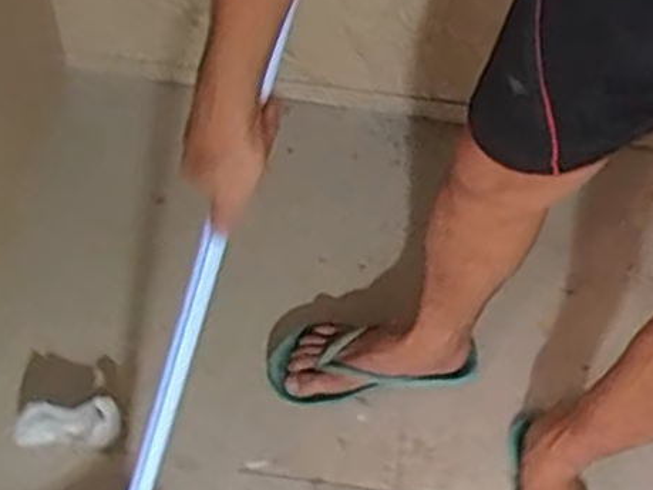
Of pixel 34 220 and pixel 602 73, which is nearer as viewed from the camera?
pixel 602 73

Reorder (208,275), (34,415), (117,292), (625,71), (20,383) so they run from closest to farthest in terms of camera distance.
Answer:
1. (625,71)
2. (208,275)
3. (34,415)
4. (20,383)
5. (117,292)

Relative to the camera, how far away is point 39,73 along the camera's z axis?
1.162 metres

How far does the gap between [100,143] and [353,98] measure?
0.368 m

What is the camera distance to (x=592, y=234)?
127.9 cm

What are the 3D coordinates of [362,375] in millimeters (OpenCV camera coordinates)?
(43, 156, 1092)

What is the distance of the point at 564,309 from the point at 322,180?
0.387 m

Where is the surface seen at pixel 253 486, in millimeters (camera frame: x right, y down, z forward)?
(-84, 280, 1059)

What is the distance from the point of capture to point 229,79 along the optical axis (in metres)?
0.570

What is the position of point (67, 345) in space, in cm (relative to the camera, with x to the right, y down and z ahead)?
(-33.3, 12.9, 117.1)

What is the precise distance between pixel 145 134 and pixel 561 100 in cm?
83.8

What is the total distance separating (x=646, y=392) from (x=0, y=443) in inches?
28.22

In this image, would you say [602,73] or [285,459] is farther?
[285,459]

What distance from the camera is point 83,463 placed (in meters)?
1.058

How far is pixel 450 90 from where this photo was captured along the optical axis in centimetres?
125.8

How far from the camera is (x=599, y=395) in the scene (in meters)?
0.941

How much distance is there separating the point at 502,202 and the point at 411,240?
47.7cm

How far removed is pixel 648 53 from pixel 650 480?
0.681 metres

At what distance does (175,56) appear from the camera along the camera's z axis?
1.350 meters

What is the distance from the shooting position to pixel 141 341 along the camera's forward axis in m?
1.121

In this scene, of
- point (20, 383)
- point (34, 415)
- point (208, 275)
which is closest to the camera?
point (208, 275)

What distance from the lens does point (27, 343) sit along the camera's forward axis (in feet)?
3.685

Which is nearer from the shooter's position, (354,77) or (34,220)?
(34,220)
